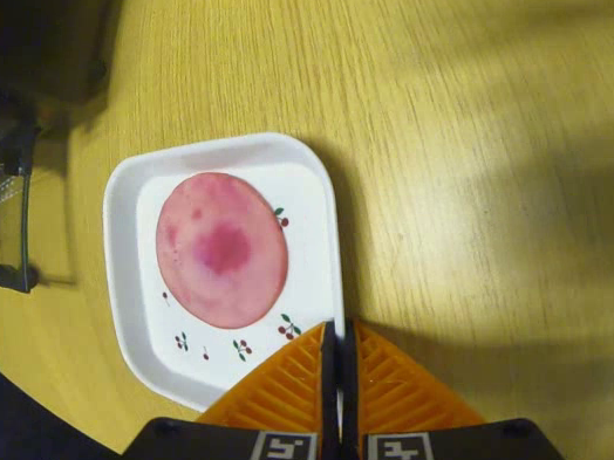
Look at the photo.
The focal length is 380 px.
### Guess how far the pale wood-grain counter at pixel (530, 97) is from the lens. Answer in inches.
4.1

### Guess how far the round pink slice at pixel (220, 251) is from the lens. Answer in inches.
6.6

### Guess how far the point at (513, 134) is from the lens. Answer in inches.
4.3

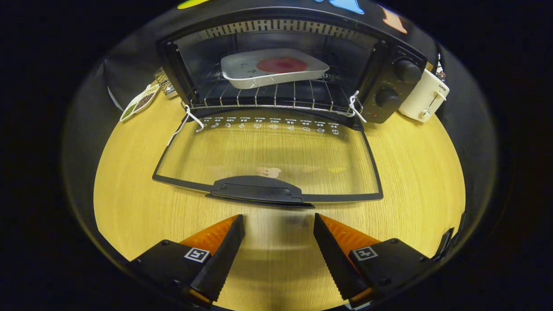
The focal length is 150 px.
### Guess how far the point at (384, 215) is from the lens. Answer in inches.
5.1

### Guess how far the lowered door at pixel (268, 151) is from the lens. Answer in inches.
6.8

### Guess how far the handle at pixel (256, 190) is from the lens. Answer in inches.
5.2

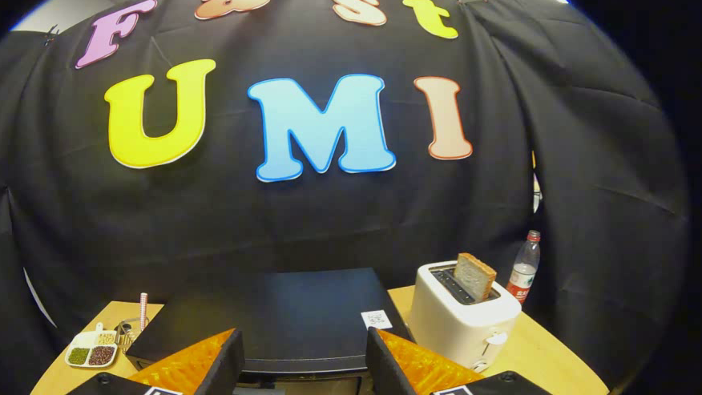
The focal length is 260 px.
### Guess how far the white pop-up toaster at pixel (461, 316) is from the lens. Answer in inches.
11.8

### Guess how far the black toaster oven at pixel (287, 319) is from the lens. Answer in inches.
10.2

### Guess how far the point at (279, 70) is from the lens. Answer in inches.
22.5

